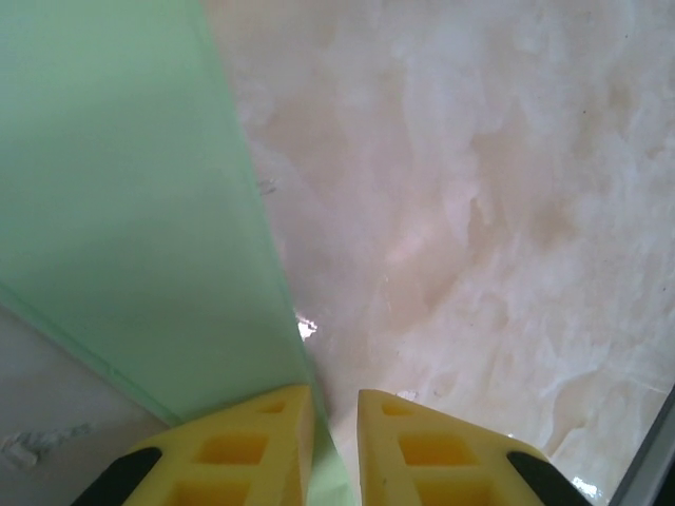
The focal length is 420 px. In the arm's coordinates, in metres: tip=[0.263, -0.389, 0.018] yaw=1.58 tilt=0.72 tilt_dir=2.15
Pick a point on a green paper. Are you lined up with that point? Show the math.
Green paper: pixel (139, 257)
Going straight down, the gripper lands at: (322, 400)
Error right in the image ≈ -0.039 m
Error up in the image ≈ 0.035 m
Image right, in the arm's axes = (cos(yaw), sin(yaw)) = (cos(1.58), sin(1.58)) = (-0.009, 1.000)
Image up, in the arm's axes = (-sin(yaw), cos(yaw)) = (-1.000, -0.009)
Move = error right × image right + error up × image up = -0.039 × (-0.009, 1.000) + 0.035 × (-1.000, -0.009) = (-0.035, -0.039) m
Target = tip + move = (0.263, -0.389) + (-0.035, -0.039) = (0.228, -0.428) m
Length of the move = √((-0.035)² + (-0.039)²) = 0.052 m
Lined up (within 0.02 m)? 0.052 ≥ 0.02, so no
